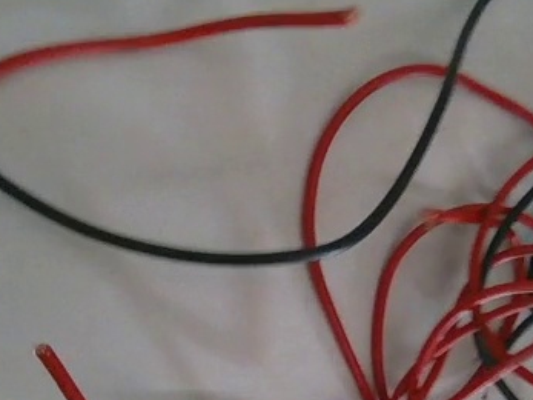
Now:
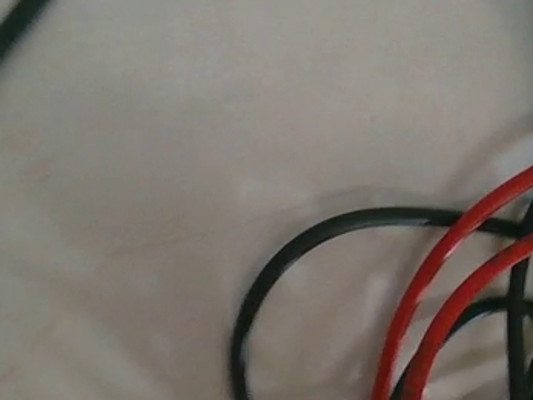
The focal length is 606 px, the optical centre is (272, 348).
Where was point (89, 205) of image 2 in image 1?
[527, 61]
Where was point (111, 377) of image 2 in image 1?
[500, 152]
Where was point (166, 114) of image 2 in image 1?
out of view
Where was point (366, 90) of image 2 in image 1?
out of view
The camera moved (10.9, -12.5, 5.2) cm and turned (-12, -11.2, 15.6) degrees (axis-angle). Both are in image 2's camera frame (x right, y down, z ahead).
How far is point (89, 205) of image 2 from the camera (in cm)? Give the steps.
Same point in image 1: (527, 61)
Lens distortion: small
Corrected for the turn = (527, 61) rotated by (12, 11.2, -15.6) degrees = (600, -255)
Shift in x = 600 − 89 = 511 px
Pixels from centre = 600 − 272 = 328 px
Depth = (focal length × move right − pixels from centre × move ahead) ÷ shift = (606 × 10.9 − 328 × 5.2) ÷ 511 = (6605.4 − 1705.6) ÷ 511 = 4899.8 ÷ 511 = 9.6 cm
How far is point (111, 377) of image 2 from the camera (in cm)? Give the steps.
Same point in image 1: (500, 152)
Lens distortion: small
Corrected for the turn = (500, 152) rotated by (12, 11.2, -15.6) degrees = (586, -116)
Shift in y = -116 − 377 = -493 px
Pixels from centre = -116 − 348 = -464 px
Depth = (focal length × move down − pixels from centre × move ahead) ÷ shift = (606 × (-12.5) − (-464) × 5.2) ÷ (-493) = (-7575 − (-2412.8)) ÷ (-493) = -5162.2 ÷ (-493) = 10.5 cm
